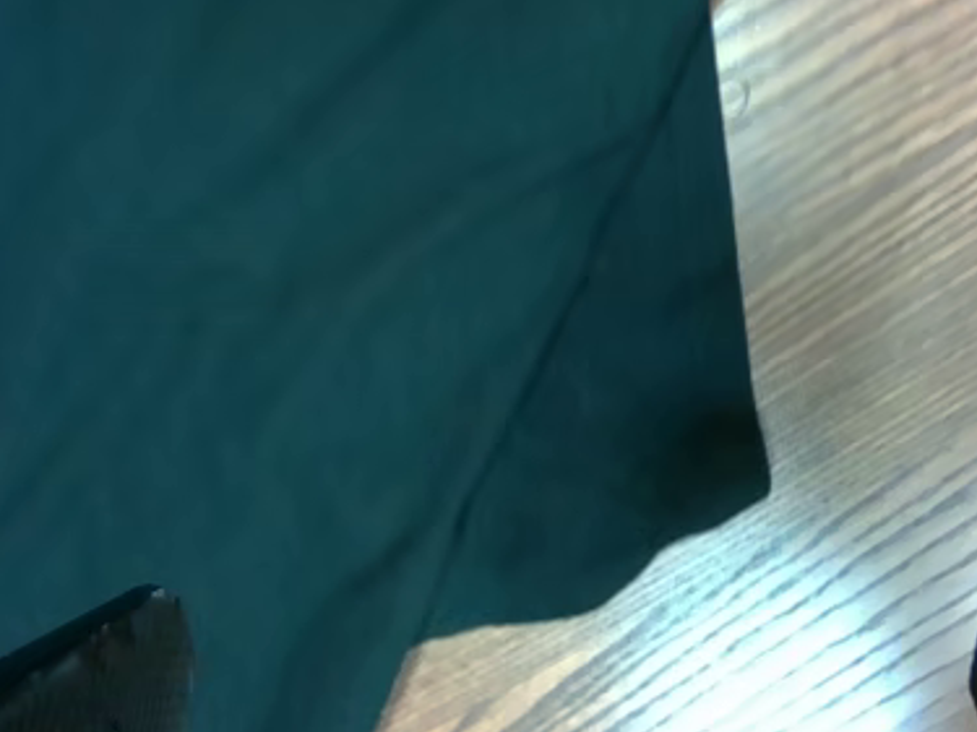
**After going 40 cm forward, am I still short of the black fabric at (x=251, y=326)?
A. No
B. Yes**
A

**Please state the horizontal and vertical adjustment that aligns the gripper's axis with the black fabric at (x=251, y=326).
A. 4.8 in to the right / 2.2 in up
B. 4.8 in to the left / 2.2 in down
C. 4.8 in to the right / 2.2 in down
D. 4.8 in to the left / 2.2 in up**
B

